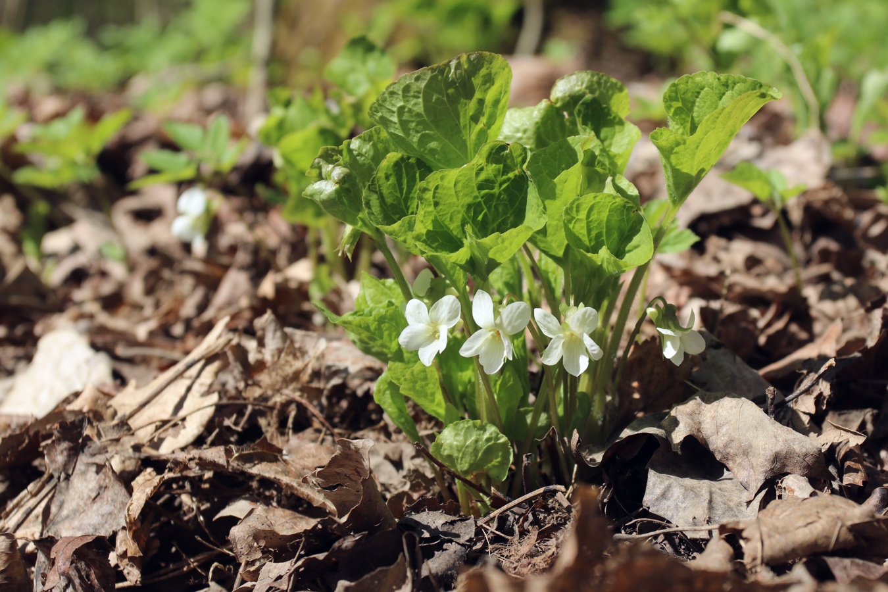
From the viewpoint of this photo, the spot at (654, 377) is 28.3 cm away.
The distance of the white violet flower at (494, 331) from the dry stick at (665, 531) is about 7.2 cm.
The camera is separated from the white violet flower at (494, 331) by 23.1 cm.
